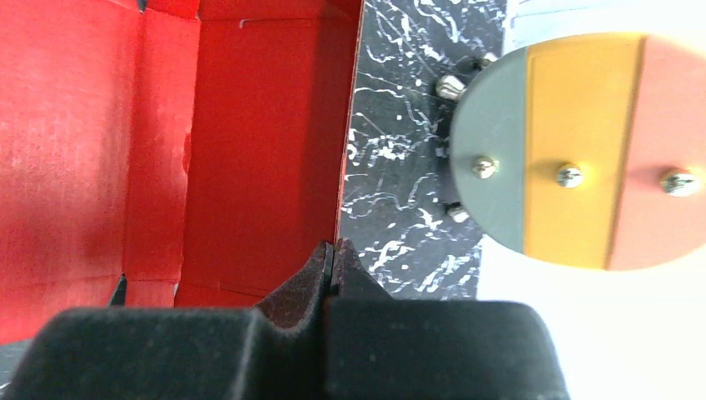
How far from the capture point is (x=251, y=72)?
0.167m

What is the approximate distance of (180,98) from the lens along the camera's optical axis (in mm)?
175

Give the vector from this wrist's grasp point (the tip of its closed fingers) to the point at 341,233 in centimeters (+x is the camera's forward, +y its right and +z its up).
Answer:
(14.1, -0.2, -0.6)

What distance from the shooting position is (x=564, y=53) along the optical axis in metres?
0.286

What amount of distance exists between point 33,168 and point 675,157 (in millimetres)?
394

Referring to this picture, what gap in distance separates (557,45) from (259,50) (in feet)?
0.812

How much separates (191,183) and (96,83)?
0.188 ft

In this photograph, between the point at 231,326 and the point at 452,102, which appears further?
the point at 452,102

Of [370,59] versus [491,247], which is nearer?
[370,59]

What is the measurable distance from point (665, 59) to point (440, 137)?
0.202 m

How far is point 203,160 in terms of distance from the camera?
0.178 meters

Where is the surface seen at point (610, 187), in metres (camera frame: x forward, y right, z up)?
(0.311, 0.224, 0.015)

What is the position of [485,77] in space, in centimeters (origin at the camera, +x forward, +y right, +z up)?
(33.1, 12.2, 11.6)

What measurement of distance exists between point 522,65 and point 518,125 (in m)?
0.053

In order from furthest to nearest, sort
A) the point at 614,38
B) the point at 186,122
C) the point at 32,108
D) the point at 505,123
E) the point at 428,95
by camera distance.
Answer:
the point at 428,95 → the point at 505,123 → the point at 614,38 → the point at 186,122 → the point at 32,108

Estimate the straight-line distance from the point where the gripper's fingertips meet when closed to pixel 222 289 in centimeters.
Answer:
6.5

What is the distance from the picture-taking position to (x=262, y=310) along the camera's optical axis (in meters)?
0.077

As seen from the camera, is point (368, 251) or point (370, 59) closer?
point (370, 59)

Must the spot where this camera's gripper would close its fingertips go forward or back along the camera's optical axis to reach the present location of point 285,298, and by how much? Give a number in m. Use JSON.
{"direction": "back", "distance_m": 0.066}

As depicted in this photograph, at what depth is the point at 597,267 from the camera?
35.6cm

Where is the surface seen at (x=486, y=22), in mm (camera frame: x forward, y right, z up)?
(478, 177, 241)

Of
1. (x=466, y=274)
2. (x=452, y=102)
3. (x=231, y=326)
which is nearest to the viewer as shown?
(x=231, y=326)

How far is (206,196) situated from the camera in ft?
0.584

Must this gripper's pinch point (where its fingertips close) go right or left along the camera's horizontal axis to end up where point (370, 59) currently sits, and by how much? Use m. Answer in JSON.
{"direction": "right", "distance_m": 0.021}

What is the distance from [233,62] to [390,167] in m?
0.191

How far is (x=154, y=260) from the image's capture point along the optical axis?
174 mm

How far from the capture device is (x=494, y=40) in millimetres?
505
